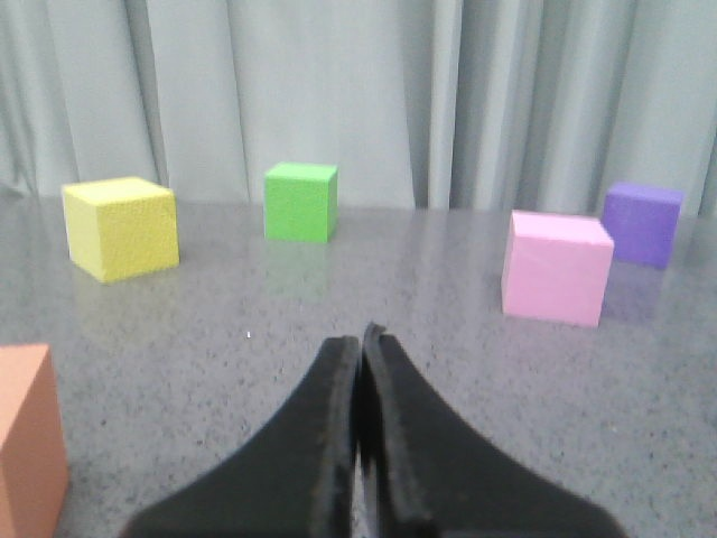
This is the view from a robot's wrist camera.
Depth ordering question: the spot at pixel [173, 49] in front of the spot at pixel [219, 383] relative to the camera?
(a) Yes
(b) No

b

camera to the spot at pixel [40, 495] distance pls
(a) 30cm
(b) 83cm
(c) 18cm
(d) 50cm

c

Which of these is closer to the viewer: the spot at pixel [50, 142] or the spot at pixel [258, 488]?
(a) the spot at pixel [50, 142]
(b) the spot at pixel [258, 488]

b

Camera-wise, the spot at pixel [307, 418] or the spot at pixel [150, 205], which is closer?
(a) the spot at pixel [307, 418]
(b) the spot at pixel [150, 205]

a

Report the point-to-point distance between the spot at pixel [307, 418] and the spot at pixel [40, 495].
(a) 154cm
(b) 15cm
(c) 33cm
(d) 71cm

b

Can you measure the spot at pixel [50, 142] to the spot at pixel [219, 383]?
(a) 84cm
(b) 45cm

b

